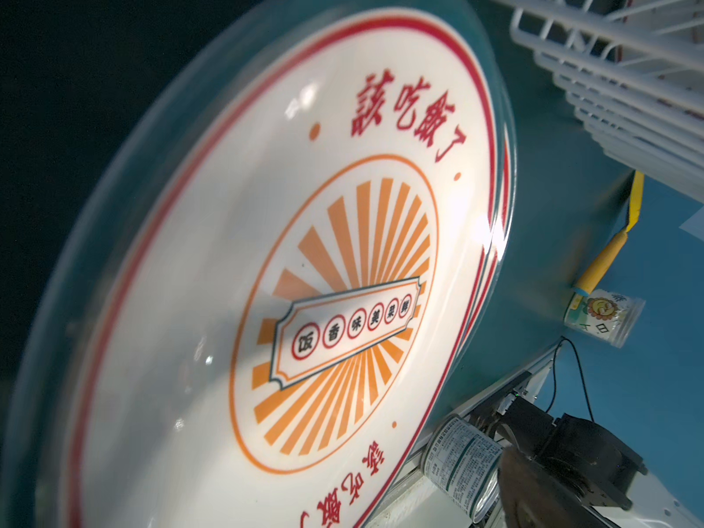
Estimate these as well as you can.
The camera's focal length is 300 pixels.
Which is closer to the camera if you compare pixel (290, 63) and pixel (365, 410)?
Pixel (290, 63) is nearer.
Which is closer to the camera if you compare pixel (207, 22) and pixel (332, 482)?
Pixel (207, 22) is nearer.
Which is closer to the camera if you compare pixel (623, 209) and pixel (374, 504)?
Pixel (374, 504) is nearer.
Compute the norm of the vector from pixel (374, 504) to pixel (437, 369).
~0.088 metres
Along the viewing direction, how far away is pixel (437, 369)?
The camera is 0.194 metres from pixel (437, 369).
